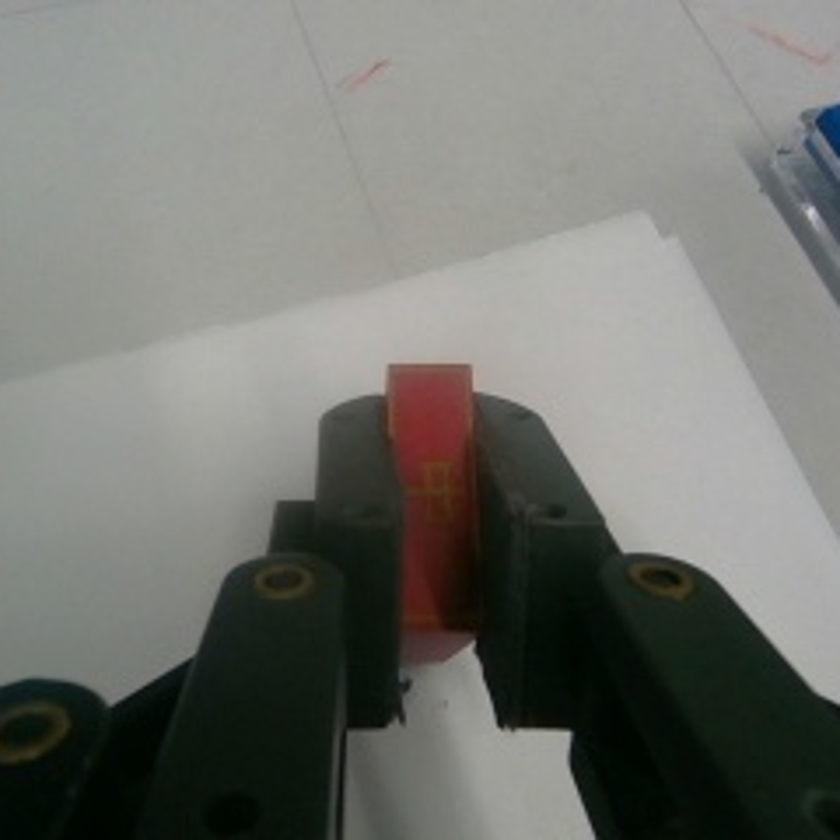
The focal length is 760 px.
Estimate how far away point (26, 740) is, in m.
0.056
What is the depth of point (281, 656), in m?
0.061
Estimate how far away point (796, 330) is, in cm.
15.0
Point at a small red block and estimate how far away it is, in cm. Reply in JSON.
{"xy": [428, 481], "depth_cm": 9.5}
